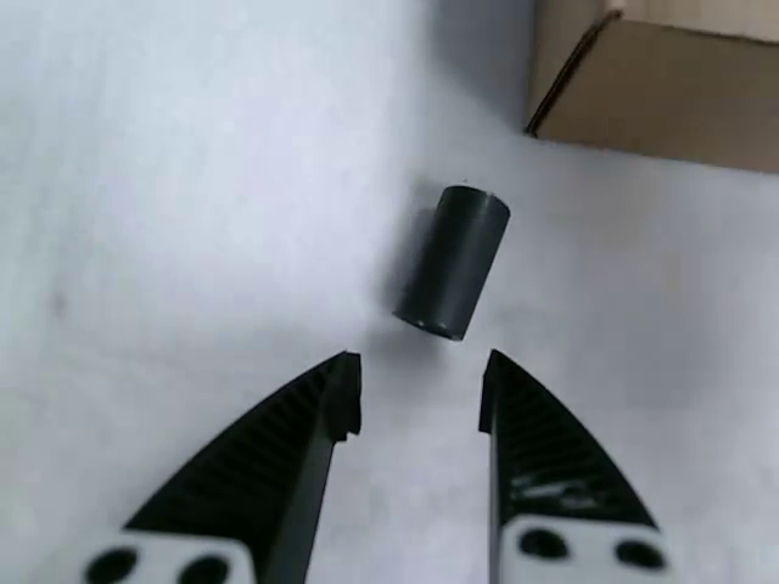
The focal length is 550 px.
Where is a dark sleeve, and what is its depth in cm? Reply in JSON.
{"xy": [454, 260], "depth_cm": 14.8}
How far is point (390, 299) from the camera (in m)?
0.157
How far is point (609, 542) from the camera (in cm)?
7.6
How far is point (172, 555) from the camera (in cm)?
7.4
